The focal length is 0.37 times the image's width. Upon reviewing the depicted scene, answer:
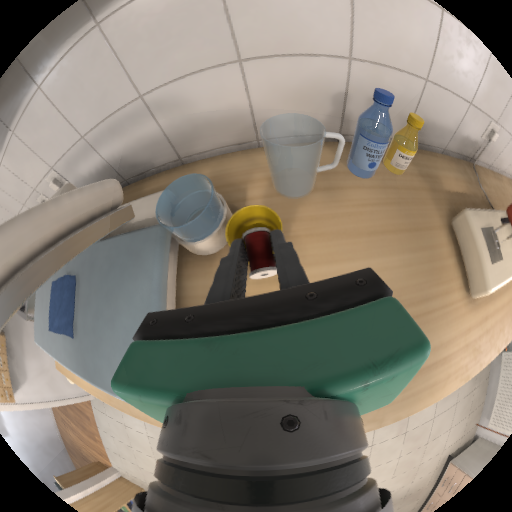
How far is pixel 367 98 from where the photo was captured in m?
0.25

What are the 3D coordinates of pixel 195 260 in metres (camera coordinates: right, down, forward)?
(-0.110, 0.008, 0.329)

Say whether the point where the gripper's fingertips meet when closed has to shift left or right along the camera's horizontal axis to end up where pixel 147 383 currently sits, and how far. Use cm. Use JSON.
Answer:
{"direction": "left", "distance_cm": 3.8}

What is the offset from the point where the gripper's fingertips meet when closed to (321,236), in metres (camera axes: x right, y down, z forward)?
(0.109, -0.023, 0.120)

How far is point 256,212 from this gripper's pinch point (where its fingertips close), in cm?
8.2

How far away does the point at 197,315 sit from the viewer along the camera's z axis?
2.90 inches

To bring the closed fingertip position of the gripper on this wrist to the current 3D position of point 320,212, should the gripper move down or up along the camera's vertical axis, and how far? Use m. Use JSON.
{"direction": "up", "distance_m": 0.068}

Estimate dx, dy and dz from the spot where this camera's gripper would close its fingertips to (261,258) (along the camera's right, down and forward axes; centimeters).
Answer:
(0.2, 1.3, -2.0)

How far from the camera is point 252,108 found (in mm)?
298

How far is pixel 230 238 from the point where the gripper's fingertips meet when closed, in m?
0.07

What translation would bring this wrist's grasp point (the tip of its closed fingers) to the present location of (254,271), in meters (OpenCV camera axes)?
(-0.004, 0.024, -0.022)

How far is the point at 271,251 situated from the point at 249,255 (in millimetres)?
21

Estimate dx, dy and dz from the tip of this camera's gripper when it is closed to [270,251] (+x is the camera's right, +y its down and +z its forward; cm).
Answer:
(1.0, 0.6, -1.4)

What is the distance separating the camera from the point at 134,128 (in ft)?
0.94

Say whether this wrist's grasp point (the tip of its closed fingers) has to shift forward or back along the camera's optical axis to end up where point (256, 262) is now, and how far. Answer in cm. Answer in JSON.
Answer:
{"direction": "back", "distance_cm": 1.9}

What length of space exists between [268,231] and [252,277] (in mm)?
46

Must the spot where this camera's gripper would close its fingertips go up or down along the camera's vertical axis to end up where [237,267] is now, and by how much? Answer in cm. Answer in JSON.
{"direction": "down", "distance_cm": 1.9}

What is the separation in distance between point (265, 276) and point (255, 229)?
46 millimetres

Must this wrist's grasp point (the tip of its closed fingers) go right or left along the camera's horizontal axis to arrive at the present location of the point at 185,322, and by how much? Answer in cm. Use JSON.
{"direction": "left", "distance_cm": 3.2}

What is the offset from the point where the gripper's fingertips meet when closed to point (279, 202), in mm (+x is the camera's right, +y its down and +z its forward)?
(41, -90, 154)
